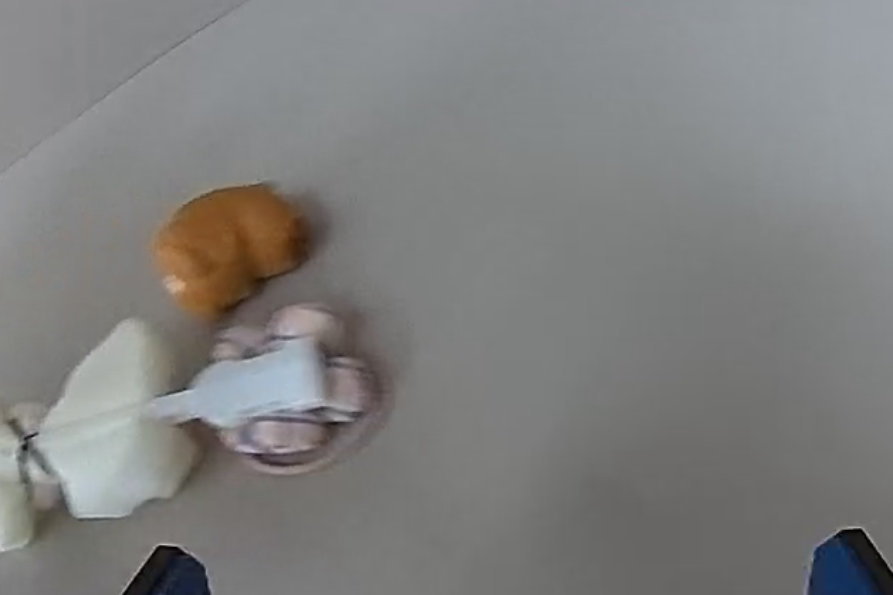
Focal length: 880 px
- estimated depth of the brown plush located at (232,246): 24.0 centimeters
- the white plush located at (83,445) z-depth: 19.5 centimeters
- the brown plush located at (232,246) major axis length: 4.8 centimeters
- d(the white plush located at (83,445), the brown plush located at (232,246)): 7.3 centimeters
